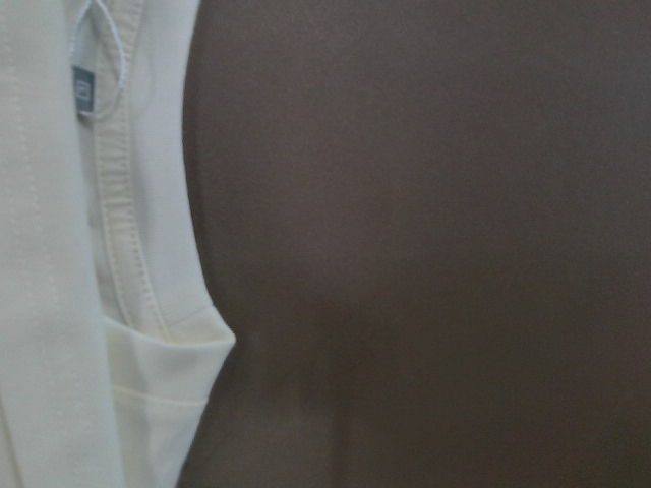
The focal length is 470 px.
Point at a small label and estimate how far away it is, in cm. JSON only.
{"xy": [82, 76], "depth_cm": 15.4}
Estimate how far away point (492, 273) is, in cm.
20.0
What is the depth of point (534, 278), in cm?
20.6
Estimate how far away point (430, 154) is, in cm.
19.3
